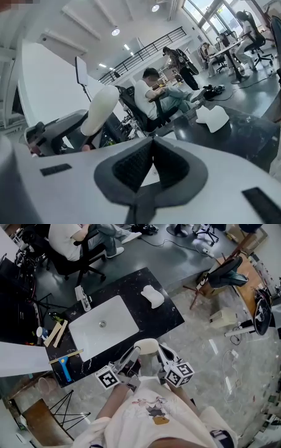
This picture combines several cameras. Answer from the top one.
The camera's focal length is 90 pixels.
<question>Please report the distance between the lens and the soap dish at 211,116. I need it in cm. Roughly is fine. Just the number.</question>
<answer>32</answer>
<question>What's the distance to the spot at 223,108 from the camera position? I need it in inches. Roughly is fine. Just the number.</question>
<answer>14</answer>
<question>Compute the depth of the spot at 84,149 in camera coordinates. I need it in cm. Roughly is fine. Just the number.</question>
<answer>14</answer>
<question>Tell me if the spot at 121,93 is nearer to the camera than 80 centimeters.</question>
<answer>No</answer>
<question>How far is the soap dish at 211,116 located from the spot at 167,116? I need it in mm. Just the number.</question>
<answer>969</answer>
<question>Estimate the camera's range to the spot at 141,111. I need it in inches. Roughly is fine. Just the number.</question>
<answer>53</answer>
